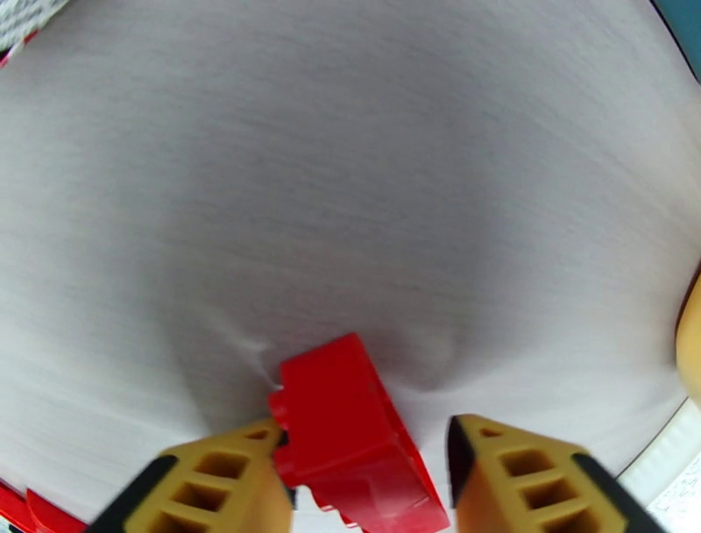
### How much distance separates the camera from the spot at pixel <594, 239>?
8.7 centimeters.

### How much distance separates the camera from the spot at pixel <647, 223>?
9.2 centimeters.

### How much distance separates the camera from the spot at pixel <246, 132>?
5.7 centimeters.

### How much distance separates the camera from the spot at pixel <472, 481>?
6.2 centimeters.

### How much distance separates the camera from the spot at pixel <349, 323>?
7.8 centimeters.

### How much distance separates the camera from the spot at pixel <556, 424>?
13.2 centimeters.

